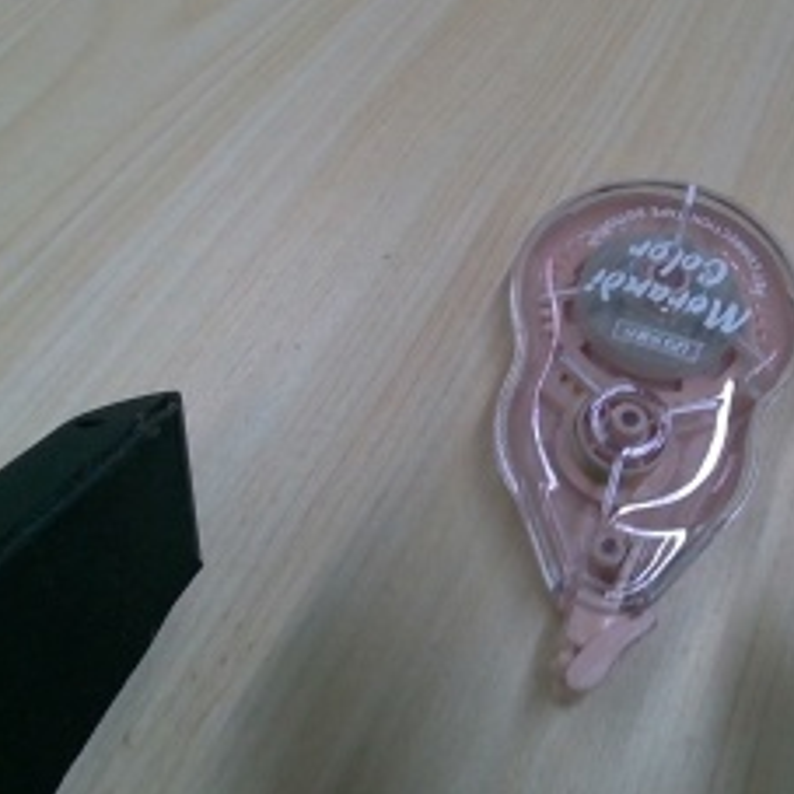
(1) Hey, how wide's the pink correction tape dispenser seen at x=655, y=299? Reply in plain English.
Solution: Something like 0.044 m.
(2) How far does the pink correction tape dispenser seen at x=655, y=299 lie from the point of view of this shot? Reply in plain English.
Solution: Estimated at 0.135 m.
